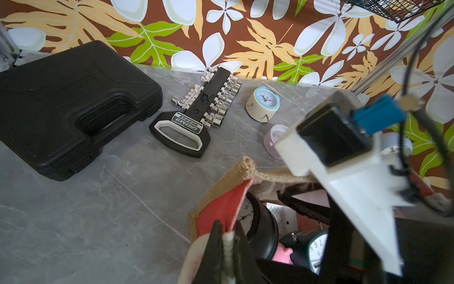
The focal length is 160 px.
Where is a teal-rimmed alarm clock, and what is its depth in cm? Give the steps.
Pixel: (262, 104)
Endpoints: (253, 118), (272, 91)
Span in pixels = √((272 − 253)² + (118 − 91)²) = 33 px
Physical span ≈ 9.4 cm
Depth = focal length × physical span / span in pixels = 160 × 9.4 / 33 = 45.6 cm
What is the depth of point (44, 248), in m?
0.222
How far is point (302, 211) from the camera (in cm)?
19.6
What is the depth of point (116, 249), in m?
0.244
